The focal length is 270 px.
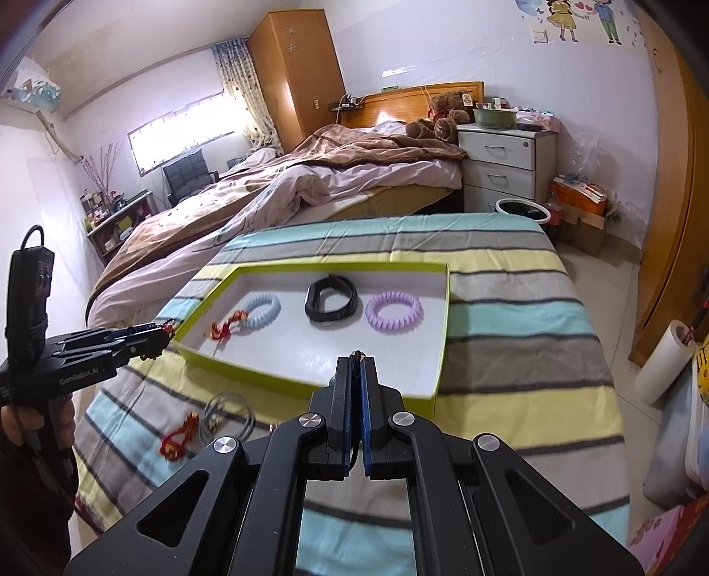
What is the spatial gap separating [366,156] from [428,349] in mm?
1054

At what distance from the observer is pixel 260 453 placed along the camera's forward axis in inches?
2.63

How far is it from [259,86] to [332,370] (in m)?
3.149

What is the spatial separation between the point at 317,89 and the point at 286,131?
1.797ft

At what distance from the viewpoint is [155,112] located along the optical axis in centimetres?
176.8

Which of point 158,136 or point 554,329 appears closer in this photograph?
point 554,329

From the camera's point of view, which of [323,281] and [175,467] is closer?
[175,467]

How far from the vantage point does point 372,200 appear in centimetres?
100.1

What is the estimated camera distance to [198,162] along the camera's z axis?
2.173m

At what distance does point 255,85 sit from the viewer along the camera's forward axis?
2111mm

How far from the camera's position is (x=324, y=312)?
0.269 m

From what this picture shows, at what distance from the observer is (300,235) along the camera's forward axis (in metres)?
0.470

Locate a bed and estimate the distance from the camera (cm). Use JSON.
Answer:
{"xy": [309, 177], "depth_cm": 86.1}

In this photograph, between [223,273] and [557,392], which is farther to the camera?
[223,273]

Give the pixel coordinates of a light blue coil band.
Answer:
(265, 311)

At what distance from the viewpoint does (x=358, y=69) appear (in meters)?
1.803

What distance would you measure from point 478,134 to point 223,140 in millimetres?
2582

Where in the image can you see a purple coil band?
(394, 310)

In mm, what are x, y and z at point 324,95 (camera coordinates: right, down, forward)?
(-255, -1867, 2003)

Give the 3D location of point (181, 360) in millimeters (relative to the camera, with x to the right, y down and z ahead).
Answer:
(-205, 76, 276)

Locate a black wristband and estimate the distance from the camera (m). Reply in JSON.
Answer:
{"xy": [332, 300], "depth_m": 0.303}
